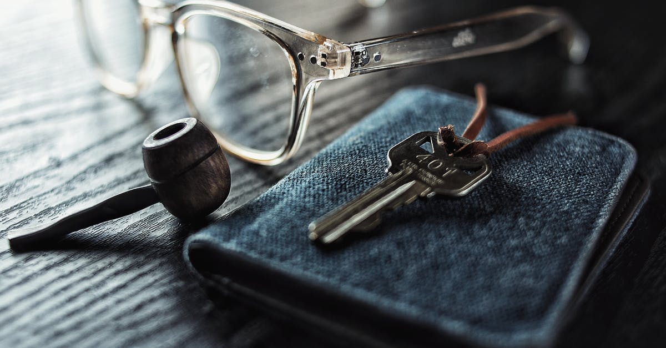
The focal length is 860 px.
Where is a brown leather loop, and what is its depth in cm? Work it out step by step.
Pixel: (499, 139)
Edge pixels: (437, 139), (575, 118)
Size in pixels = √((575 - 437)² + (139 - 118)²) = 140 px
Actual size ≈ 3.7 cm
Depth = focal length × actual size / size in pixels = 860 × 3.7 / 140 = 22.7 cm
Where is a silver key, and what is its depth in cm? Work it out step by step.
Pixel: (405, 185)
Edge pixels: (310, 233), (479, 156)
Size in pixels = √((479 - 310)² + (233 - 156)²) = 186 px
Actual size ≈ 4.4 cm
Depth = focal length × actual size / size in pixels = 860 × 4.4 / 186 = 20.3 cm
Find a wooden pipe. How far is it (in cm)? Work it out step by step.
Pixel: (171, 183)
Edge pixels: (11, 247), (223, 153)
Size in pixels = √((223 - 11)² + (247 - 153)²) = 232 px
Actual size ≈ 5.5 cm
Depth = focal length × actual size / size in pixels = 860 × 5.5 / 232 = 20.4 cm
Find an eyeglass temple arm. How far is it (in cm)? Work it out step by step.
Pixel: (470, 40)
Edge pixels: (353, 56), (585, 32)
Size in pixels = √((585 - 353)² + (56 - 32)²) = 233 px
Actual size ≈ 7.0 cm
Depth = focal length × actual size / size in pixels = 860 × 7.0 / 233 = 25.8 cm
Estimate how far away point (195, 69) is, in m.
0.273
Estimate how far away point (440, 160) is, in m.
0.210
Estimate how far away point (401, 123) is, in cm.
24.0
